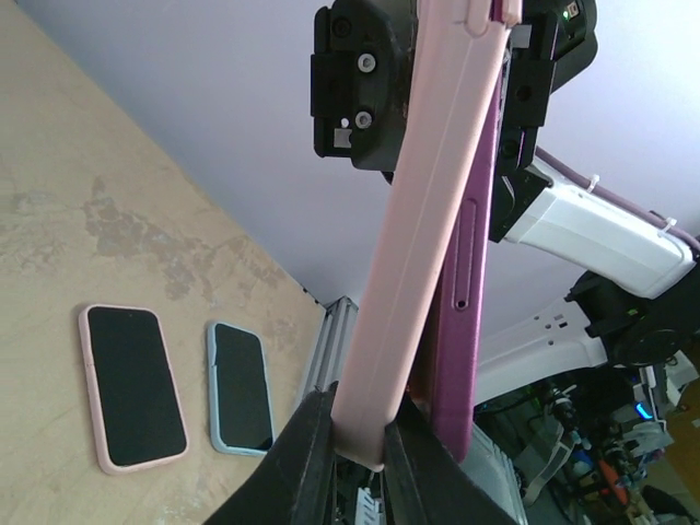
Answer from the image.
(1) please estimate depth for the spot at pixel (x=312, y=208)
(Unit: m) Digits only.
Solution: 0.739
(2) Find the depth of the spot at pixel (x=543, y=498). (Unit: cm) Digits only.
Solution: 330.9
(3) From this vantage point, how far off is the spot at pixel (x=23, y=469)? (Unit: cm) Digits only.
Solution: 28.8
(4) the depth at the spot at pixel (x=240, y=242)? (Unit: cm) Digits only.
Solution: 66.1
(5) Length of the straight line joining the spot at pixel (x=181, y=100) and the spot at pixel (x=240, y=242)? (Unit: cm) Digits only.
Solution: 24.5
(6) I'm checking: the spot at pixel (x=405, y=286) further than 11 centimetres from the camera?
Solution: nope
